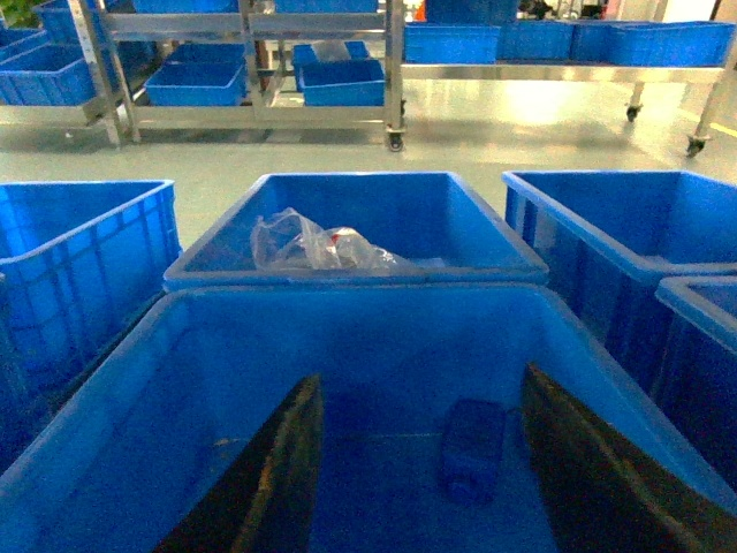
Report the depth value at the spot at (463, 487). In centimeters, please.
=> 36.3 cm
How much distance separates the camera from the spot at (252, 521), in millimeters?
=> 63 mm
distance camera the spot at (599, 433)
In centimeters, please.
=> 7.7 cm
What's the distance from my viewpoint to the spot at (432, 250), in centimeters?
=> 86.0 cm
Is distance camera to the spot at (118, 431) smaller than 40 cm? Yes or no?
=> yes
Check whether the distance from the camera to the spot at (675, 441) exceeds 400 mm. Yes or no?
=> no
